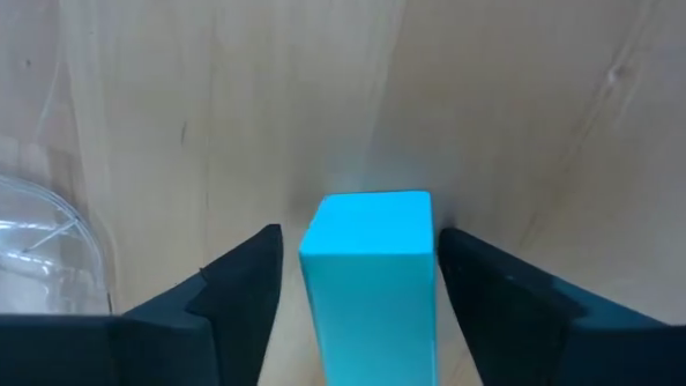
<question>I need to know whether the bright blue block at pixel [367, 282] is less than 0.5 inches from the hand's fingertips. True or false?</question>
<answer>false</answer>
